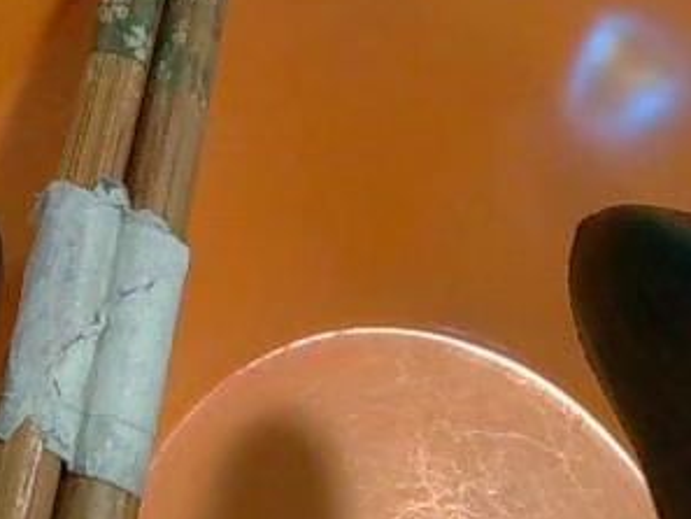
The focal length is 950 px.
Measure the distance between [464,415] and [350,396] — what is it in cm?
1.7

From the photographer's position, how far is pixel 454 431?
0.477 ft

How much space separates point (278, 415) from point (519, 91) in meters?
0.060

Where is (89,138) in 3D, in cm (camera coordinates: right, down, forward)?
(-2.6, -1.2, 9.2)

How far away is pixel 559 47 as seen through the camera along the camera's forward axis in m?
0.142

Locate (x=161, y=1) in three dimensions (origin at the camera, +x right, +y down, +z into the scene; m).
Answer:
(-0.021, -0.029, 0.103)

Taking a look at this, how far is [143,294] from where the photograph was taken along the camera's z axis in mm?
87

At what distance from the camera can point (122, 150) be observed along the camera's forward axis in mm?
93

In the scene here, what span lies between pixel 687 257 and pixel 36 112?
74 millimetres

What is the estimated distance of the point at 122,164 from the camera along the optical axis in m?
0.093

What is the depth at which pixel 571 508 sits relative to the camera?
0.146m

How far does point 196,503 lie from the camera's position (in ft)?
0.448

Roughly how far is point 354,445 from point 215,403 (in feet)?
0.069

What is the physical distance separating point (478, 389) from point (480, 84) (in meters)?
0.046

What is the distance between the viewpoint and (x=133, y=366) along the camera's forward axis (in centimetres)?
8.4

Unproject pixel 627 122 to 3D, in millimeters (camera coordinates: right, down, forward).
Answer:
(42, -21, 148)

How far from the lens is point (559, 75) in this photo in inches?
5.65

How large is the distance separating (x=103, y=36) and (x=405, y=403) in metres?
0.075
